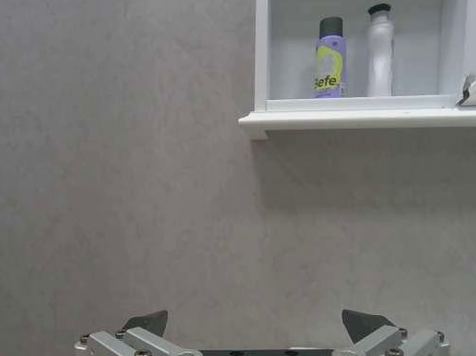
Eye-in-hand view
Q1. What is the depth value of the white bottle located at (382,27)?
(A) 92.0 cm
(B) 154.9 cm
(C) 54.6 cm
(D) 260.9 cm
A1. (C) 54.6 cm

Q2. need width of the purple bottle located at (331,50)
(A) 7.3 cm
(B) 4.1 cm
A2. (B) 4.1 cm

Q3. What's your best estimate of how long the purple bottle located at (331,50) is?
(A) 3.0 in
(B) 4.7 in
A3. (B) 4.7 in

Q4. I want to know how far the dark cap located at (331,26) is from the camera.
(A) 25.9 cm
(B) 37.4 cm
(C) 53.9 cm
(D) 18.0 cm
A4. (C) 53.9 cm

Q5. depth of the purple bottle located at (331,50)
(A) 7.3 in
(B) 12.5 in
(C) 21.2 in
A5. (C) 21.2 in

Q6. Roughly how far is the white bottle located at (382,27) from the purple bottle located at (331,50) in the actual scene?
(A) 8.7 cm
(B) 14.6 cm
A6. (A) 8.7 cm

